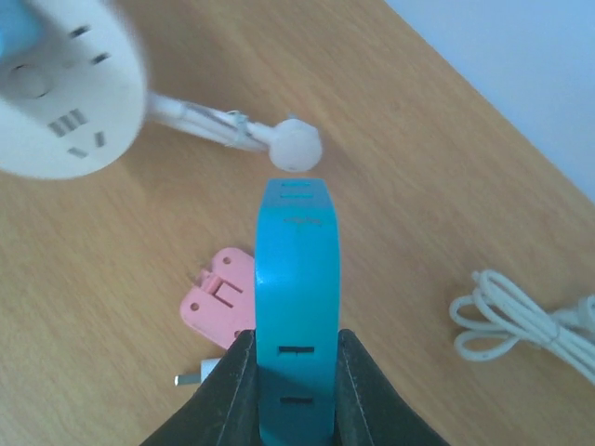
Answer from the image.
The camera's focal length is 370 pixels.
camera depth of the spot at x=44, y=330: 24.1 centimeters
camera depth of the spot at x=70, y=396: 23.0 centimeters
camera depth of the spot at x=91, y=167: 19.6 centimeters
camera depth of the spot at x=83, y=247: 26.6 centimeters
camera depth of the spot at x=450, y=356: 29.6 centimeters
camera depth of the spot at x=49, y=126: 18.0 centimeters
